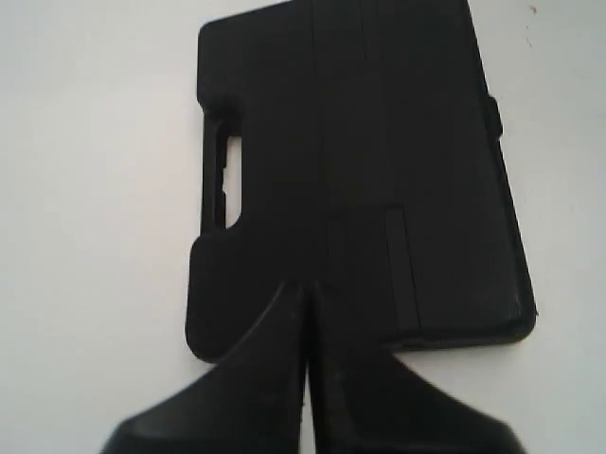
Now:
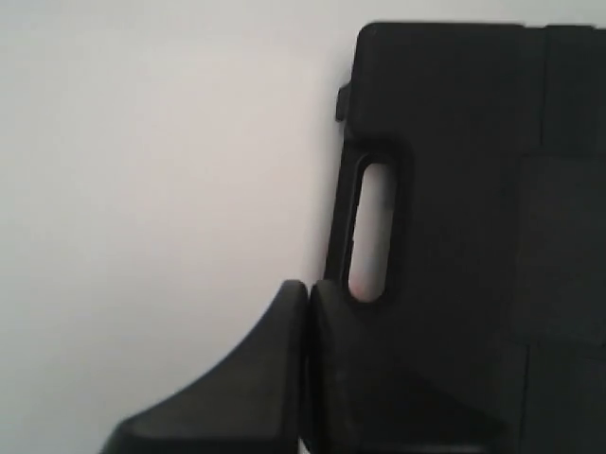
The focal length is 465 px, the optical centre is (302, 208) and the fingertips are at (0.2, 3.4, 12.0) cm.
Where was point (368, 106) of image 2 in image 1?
[211, 80]
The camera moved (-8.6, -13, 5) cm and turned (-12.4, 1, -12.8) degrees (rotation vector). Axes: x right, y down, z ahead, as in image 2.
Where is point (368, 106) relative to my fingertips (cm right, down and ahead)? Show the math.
Match in image 1: (211, 80)
Lens distortion: small
Corrected for the turn = (211, 80) rotated by (12.4, -1, 12.8) degrees = (239, -57)
Disparity in y = -57 - 106 = -163 px
Pixels from centre = -57 - 208 = -265 px
Depth = (focal length * move down - pixels from centre * move ahead) / disparity = (465 * (-13) - (-265) * 5) / (-163) = (-6045 - (-1325)) / (-163) = -4720 / (-163) = 29.0 cm
Right of the camera = (x - centre x) * depth / focal length = (368 - 302) * 29.0 / 465 = 4.1 cm
Down from the camera = (y - centre y) * depth / focal length = (106 - 208) * 29.0 / 465 = -6.4 cm
Offset = (right, down, depth) - fingertips = (4.1, -6.4, 29.0) - (0.2, 3.4, 12.0) = (3.9, -9.8, 17.0) cm
Would closing now pinch that exact spot? no
